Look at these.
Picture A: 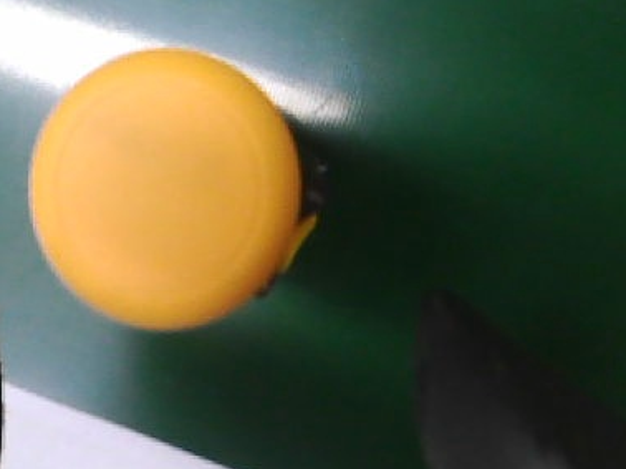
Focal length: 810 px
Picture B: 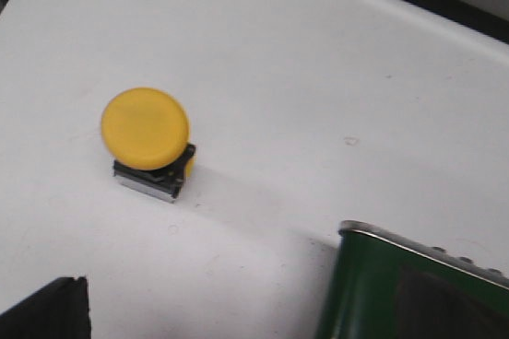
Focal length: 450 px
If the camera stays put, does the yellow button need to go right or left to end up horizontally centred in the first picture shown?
Right.
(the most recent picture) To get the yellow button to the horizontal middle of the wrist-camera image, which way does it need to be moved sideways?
Right.
